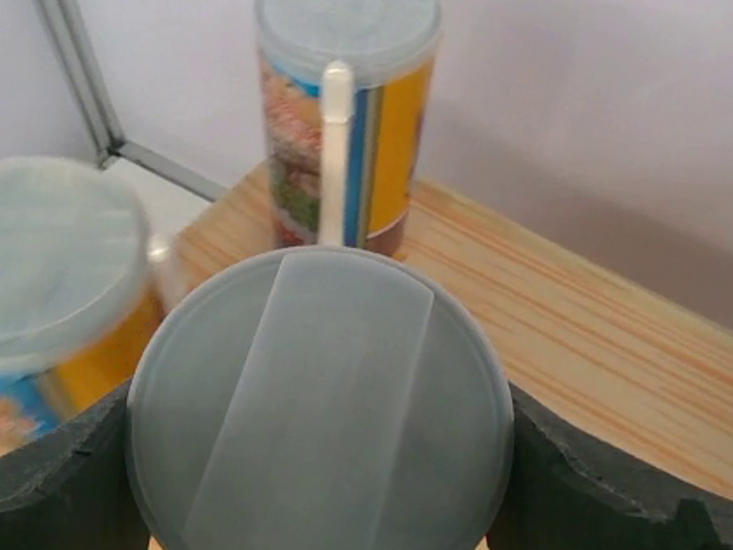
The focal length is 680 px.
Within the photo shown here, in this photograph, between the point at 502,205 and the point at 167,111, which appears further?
the point at 167,111

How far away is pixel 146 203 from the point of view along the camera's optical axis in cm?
78.9

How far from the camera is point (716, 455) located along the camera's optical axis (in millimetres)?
294

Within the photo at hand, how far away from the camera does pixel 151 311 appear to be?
0.590 ft

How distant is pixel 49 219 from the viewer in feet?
0.562

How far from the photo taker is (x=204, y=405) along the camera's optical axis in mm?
112

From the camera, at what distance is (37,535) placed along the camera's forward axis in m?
0.074

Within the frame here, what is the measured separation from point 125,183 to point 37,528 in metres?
0.791

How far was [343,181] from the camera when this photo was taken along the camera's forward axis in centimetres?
25.9

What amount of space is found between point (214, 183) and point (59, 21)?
0.781 feet

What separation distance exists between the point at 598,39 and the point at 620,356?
0.747 feet

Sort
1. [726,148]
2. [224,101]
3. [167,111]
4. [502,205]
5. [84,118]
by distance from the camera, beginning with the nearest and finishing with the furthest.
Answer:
[726,148], [502,205], [224,101], [167,111], [84,118]

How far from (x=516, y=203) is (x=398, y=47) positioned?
374 millimetres

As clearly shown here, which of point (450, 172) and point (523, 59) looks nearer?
point (523, 59)

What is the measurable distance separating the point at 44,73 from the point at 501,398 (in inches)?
30.95

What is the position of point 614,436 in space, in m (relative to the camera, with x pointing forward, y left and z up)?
(0.298, -0.107, -0.070)

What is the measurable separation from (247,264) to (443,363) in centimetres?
3.9

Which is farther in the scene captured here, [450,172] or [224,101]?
[224,101]

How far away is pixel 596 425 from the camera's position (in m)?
0.300

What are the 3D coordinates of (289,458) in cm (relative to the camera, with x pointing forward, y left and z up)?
(10.9, 1.3, -3.0)

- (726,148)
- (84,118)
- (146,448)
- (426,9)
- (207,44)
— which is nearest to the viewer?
(146,448)

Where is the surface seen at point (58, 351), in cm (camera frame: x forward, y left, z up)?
(15.6, 7.3, -1.8)

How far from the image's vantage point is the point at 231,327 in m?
0.116
